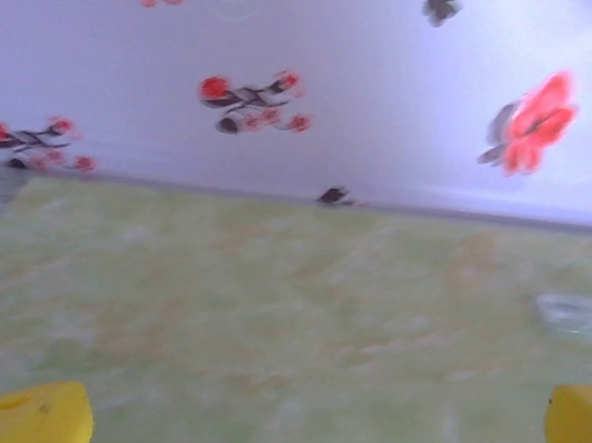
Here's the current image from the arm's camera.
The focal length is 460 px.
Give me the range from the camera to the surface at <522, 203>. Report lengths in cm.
55.5 centimetres

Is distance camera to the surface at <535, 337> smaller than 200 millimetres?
no

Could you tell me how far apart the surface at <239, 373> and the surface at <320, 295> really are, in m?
0.107 metres

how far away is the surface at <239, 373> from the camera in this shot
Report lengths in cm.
33.7 centimetres

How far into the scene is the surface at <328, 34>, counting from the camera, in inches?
17.3 inches

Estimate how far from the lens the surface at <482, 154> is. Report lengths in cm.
51.4 centimetres

